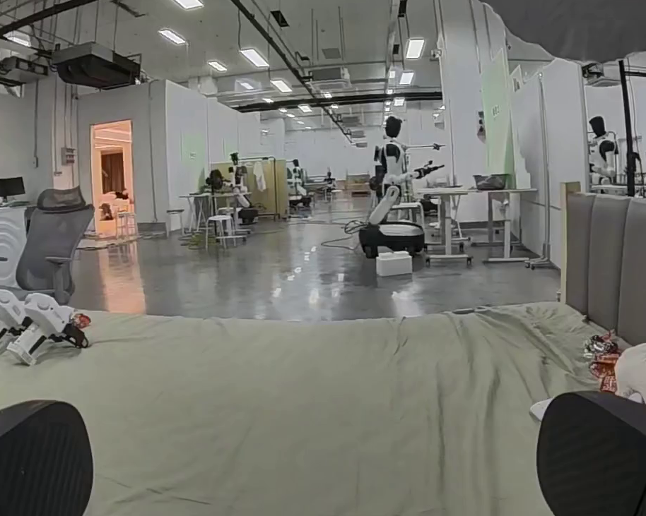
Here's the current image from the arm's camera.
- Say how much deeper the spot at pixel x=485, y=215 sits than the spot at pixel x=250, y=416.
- By about 4.32 m.
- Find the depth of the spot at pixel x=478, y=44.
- Estimated at 5.41 m.
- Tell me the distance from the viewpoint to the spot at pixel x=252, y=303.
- 3.18 m.
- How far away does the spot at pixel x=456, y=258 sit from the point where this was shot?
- The depth is 3.95 m.
